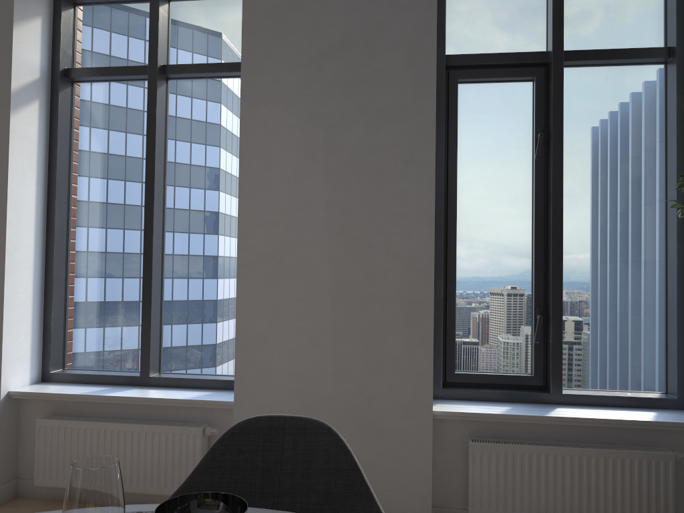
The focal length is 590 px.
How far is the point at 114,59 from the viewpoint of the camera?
3.67 meters

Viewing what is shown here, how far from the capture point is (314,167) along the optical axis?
2.99 m

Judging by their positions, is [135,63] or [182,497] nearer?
[182,497]

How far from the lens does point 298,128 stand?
301cm

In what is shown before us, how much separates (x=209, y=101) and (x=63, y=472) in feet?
7.34

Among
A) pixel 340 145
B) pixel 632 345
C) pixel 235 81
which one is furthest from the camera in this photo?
pixel 235 81

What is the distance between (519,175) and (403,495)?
181 cm

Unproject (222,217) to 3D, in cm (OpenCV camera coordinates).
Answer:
(-71, -23, 354)

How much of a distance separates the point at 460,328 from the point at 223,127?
6.00ft

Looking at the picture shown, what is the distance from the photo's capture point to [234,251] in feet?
11.6

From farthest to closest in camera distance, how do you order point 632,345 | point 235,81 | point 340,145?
point 235,81 > point 632,345 > point 340,145

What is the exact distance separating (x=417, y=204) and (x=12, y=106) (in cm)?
228

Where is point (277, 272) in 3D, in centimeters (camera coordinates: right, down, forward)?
(-33, 8, 300)

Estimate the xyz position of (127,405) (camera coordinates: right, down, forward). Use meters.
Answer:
(-1.17, 0.82, 3.25)

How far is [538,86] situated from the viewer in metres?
3.26

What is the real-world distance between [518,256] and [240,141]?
1.63 metres

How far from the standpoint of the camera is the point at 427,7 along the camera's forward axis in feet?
9.66

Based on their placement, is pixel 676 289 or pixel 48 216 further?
pixel 48 216

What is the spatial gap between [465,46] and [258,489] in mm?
2750

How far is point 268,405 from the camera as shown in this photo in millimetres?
2986

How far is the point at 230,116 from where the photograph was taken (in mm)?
3551

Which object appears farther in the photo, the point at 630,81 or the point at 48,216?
the point at 48,216

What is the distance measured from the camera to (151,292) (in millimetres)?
3450
